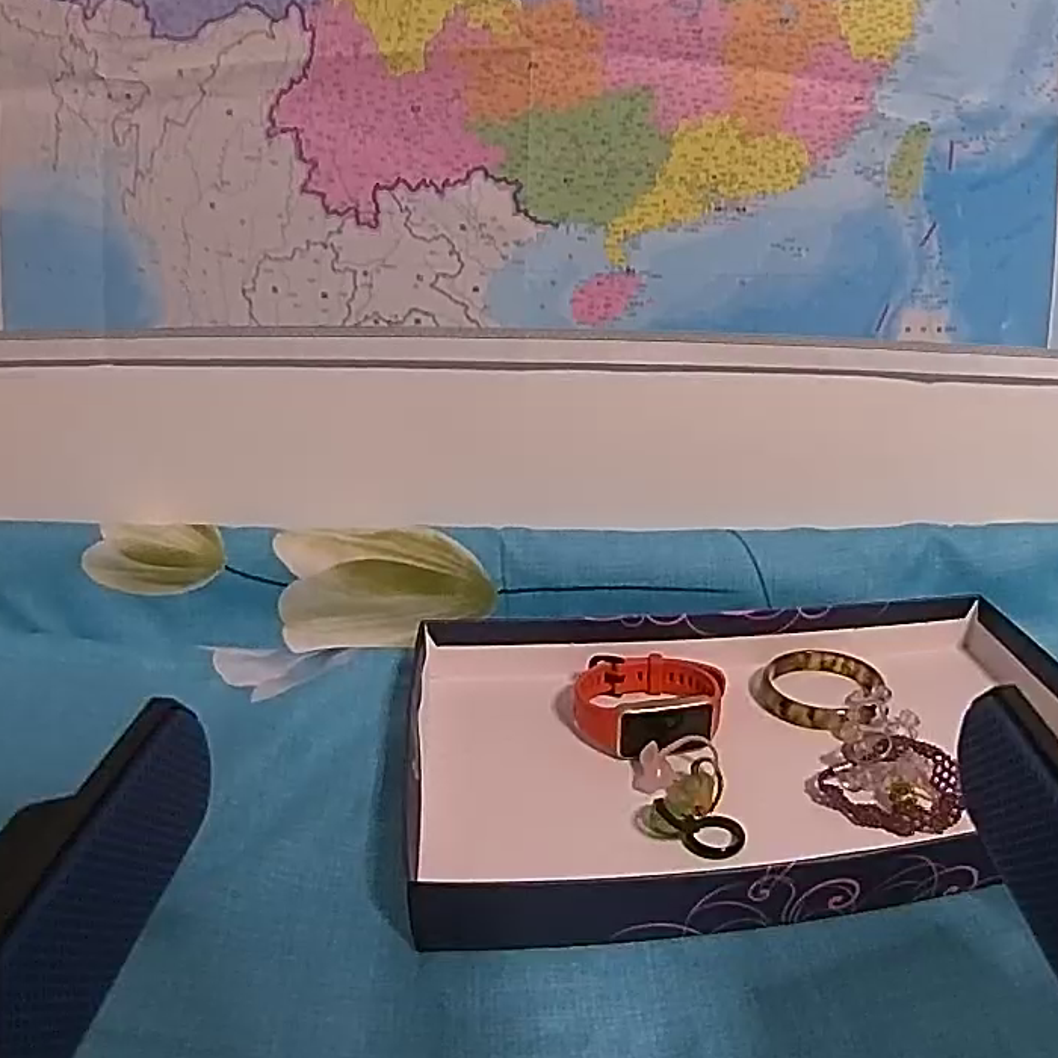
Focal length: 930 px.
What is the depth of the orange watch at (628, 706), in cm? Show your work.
True size ~ 6.2 cm
Opposite edges: (572, 706), (720, 706)
Apparent size = 720 - 572 = 148 px
Distance = focal length * true size / apparent size = 930 * 6.2 / 148 = 39.0 cm
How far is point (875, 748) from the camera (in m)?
0.36
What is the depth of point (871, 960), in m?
0.26
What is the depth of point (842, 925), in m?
0.28
